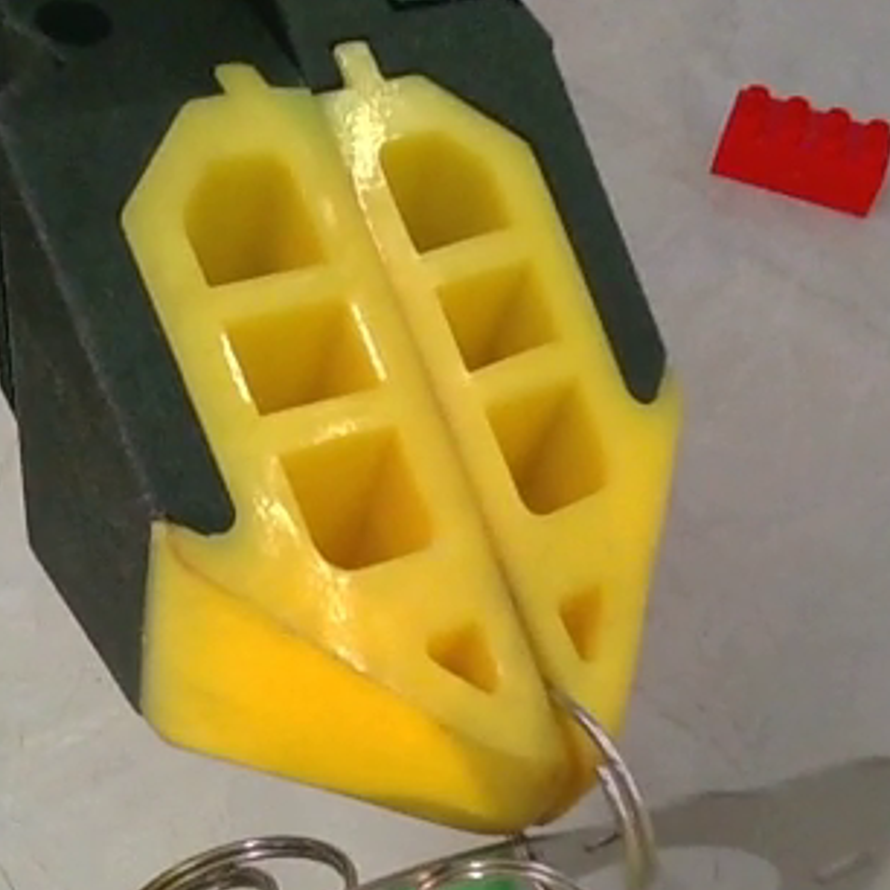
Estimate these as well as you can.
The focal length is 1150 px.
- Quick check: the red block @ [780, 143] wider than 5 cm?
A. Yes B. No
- B. No
